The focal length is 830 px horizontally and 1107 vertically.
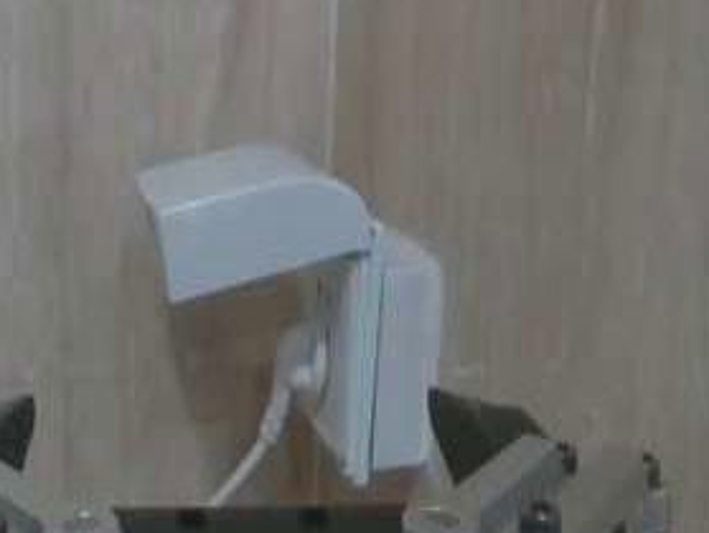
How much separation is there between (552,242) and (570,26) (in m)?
0.070

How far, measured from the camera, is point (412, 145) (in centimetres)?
48.6

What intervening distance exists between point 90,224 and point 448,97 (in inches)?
9.20

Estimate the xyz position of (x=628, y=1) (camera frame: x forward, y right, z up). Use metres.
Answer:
(0.336, 0.104, 0.078)

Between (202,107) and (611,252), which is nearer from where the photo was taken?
(611,252)

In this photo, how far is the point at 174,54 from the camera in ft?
1.736

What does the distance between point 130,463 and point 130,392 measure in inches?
1.42

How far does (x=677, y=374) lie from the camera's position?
1.053 ft

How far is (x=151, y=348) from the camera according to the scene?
21.28 inches

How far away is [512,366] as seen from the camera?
0.408m

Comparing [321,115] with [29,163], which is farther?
[321,115]

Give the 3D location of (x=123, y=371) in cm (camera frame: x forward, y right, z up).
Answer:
(53.3, -15.4, -5.3)

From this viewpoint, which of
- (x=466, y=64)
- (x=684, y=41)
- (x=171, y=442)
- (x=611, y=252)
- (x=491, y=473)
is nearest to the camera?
(x=491, y=473)

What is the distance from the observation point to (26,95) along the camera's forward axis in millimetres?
489

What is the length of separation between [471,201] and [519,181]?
4.1cm

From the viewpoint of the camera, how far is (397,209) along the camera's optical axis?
1.648 feet

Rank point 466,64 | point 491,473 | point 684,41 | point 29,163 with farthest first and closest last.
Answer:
point 29,163 > point 466,64 > point 684,41 > point 491,473

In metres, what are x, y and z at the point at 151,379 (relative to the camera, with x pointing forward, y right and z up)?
(0.542, -0.137, -0.057)

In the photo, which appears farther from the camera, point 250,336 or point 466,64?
point 250,336

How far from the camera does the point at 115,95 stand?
1.689 ft

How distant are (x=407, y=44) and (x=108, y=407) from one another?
0.259 meters

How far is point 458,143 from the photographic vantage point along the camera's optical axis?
44.3 cm

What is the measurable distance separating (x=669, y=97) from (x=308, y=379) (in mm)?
223
